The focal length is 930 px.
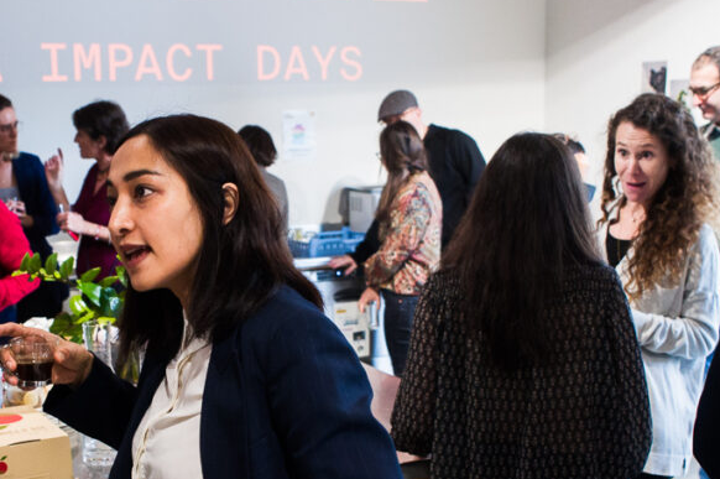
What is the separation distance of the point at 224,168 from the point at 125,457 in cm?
45

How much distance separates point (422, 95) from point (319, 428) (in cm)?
526

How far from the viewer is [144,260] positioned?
128cm

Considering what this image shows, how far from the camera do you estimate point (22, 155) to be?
4.21 metres

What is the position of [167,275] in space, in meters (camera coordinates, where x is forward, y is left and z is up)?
(1.28, 0.27, -0.05)

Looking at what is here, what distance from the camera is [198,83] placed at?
17.9 ft

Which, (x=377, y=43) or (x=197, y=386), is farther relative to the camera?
(x=377, y=43)

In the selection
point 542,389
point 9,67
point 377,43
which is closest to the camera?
point 542,389

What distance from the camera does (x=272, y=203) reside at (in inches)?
53.3

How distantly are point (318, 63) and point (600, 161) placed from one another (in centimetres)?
185

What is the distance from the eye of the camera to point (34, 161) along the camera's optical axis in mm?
4214

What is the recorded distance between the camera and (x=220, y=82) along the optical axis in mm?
5517

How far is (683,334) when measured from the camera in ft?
7.57

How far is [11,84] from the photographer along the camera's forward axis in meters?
4.90

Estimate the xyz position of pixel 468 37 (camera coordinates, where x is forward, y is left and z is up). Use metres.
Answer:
(6.41, -0.68, 1.30)

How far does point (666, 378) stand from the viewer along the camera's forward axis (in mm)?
2343

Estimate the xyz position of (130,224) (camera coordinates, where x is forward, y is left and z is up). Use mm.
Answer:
(1269, 317, 21)

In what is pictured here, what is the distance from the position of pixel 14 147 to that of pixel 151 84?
4.54ft

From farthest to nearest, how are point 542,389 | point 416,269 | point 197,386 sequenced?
point 416,269
point 542,389
point 197,386

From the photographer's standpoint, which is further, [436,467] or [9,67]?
[9,67]

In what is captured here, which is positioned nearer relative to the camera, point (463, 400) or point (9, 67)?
point (463, 400)

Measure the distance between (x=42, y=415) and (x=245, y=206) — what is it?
0.68 m

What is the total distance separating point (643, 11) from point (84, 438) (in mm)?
4819
